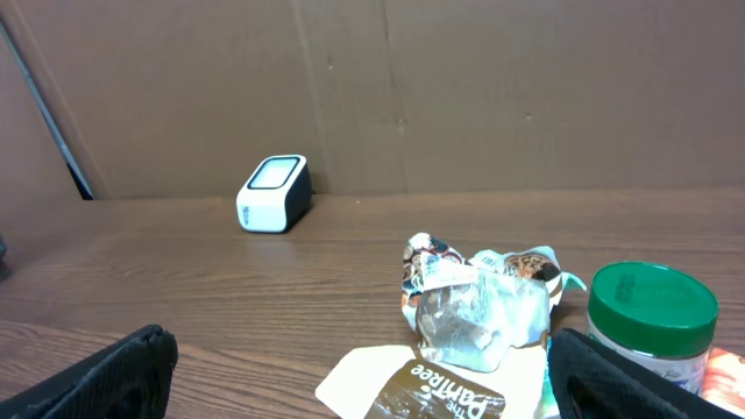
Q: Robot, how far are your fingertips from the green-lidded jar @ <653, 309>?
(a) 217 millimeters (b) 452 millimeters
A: a
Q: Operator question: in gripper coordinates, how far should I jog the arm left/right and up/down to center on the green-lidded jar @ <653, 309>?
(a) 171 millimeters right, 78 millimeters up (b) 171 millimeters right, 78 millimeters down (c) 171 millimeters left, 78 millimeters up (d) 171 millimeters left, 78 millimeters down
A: b
